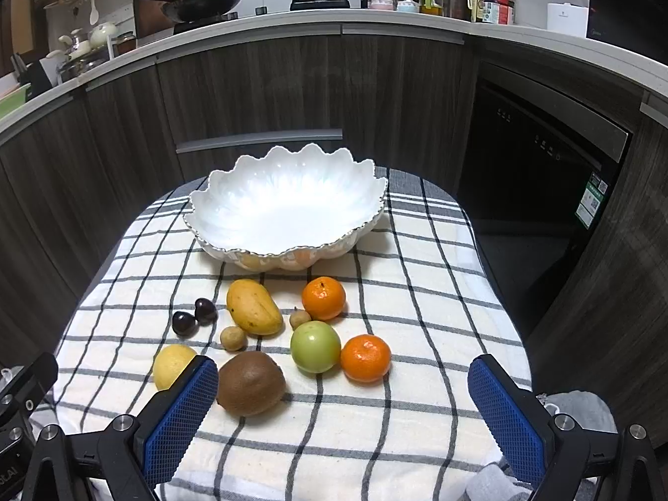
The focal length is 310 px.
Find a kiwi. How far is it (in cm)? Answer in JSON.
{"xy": [251, 380], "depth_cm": 22.7}
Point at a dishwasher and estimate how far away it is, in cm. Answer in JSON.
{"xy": [543, 160], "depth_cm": 47.7}
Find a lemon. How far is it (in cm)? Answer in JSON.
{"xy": [170, 362], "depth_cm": 22.9}
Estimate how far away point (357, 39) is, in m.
0.683
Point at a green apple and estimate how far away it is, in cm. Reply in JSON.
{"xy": [314, 342], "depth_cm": 26.4}
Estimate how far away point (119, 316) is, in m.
0.324
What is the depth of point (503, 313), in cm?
32.7
